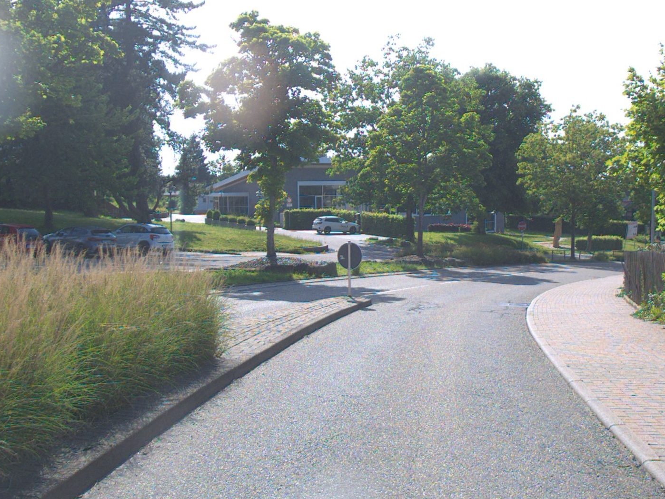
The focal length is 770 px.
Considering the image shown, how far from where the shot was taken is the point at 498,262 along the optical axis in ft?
157

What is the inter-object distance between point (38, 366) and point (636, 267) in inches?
667

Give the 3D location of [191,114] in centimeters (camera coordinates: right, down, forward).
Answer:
(-516, -474, 2831)

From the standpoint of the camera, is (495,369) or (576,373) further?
(495,369)

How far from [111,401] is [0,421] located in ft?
6.13

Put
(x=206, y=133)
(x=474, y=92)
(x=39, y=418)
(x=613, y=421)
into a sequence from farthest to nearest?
(x=474, y=92), (x=206, y=133), (x=613, y=421), (x=39, y=418)

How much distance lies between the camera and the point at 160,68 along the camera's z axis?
177 feet

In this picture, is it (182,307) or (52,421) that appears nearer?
(52,421)

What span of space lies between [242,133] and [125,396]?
22098 millimetres

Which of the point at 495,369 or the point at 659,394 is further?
the point at 495,369

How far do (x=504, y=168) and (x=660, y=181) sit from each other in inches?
2441

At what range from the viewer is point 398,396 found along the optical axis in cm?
739

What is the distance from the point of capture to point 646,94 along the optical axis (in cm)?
1053

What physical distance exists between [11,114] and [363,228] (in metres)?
60.2

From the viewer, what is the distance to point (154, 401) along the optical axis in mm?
6384

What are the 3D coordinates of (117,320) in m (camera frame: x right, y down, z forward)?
(-1.69, 0.53, 6.12)

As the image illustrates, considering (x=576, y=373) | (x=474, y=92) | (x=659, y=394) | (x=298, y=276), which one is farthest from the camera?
(x=474, y=92)

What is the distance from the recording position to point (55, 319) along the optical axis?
4678 millimetres

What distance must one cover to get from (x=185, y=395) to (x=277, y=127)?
72.7 feet

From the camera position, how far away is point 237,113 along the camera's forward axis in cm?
2822

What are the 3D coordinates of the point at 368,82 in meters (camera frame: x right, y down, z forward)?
(2.80, -12.51, 60.06)

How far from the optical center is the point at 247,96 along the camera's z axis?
1094 inches

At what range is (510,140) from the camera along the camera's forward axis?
72.8 metres
